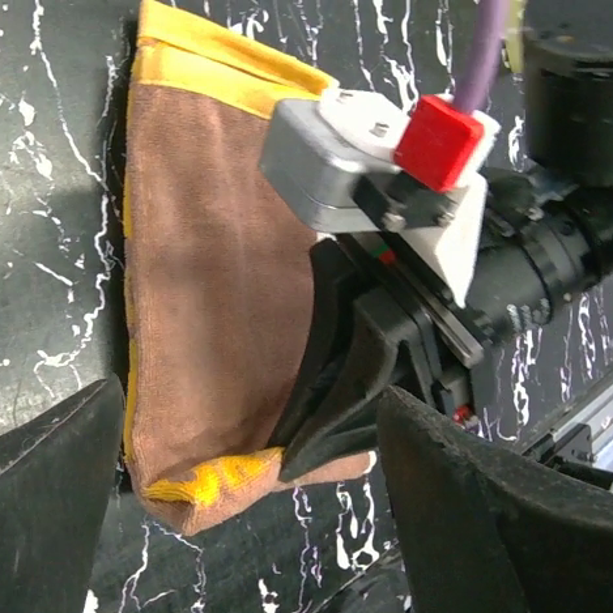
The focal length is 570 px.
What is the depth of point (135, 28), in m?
0.257
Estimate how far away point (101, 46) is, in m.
0.247
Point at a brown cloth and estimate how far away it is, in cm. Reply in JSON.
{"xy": [220, 286], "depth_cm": 27.3}
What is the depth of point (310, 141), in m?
0.158
